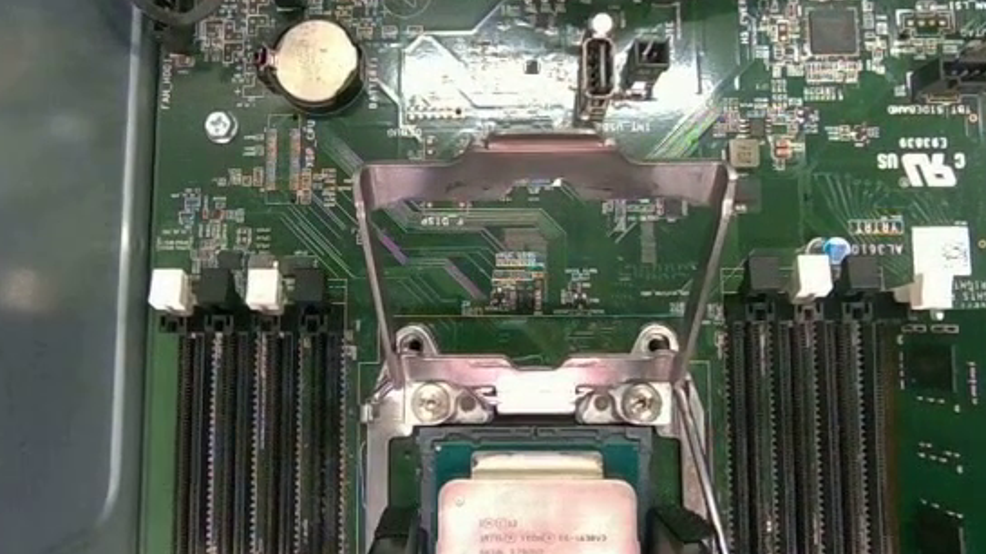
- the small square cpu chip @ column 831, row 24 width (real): 0.5 inches
